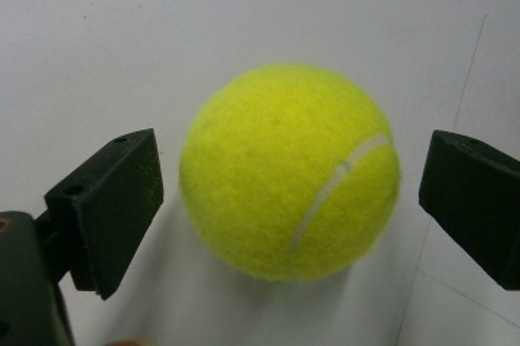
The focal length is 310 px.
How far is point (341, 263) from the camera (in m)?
0.08
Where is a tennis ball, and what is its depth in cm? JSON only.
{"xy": [289, 162], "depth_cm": 6.9}
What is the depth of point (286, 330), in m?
0.11
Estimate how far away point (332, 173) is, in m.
0.07
